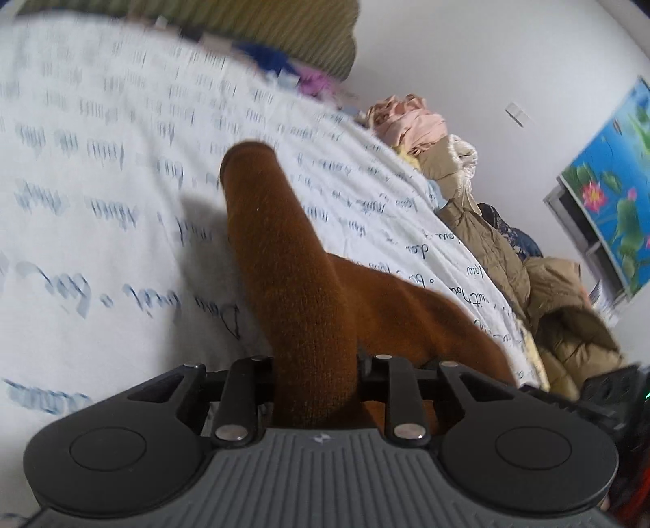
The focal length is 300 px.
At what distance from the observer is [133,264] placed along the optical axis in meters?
0.165

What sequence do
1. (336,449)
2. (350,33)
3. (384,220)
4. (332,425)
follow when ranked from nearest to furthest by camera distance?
(336,449)
(332,425)
(384,220)
(350,33)

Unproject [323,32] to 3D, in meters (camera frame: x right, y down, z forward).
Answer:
(0.014, -1.413, 1.402)

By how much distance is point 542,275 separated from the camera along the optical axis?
60.1 cm

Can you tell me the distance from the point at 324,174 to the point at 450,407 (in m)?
0.393

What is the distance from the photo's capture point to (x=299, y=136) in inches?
17.67

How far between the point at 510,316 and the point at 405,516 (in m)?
0.575

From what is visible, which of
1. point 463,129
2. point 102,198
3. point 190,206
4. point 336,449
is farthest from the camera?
point 463,129

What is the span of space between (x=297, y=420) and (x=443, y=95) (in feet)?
7.660

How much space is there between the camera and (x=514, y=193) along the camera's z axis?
1.814m

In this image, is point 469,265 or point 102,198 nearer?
point 102,198

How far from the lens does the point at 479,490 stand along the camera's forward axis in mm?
40

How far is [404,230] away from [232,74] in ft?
1.280

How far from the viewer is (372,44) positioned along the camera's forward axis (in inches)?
73.46

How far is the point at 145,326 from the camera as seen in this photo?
14.9 cm

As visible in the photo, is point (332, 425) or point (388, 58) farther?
point (388, 58)

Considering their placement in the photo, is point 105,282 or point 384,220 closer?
point 105,282

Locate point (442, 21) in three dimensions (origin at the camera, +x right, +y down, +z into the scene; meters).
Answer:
(0.905, -1.852, 1.559)

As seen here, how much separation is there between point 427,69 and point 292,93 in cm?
184.0

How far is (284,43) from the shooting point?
50.98 inches

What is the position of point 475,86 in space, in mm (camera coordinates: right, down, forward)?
(1107, -1311, 1671)

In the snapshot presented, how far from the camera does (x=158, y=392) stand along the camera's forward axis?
0.076 metres

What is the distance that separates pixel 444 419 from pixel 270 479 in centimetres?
5.3
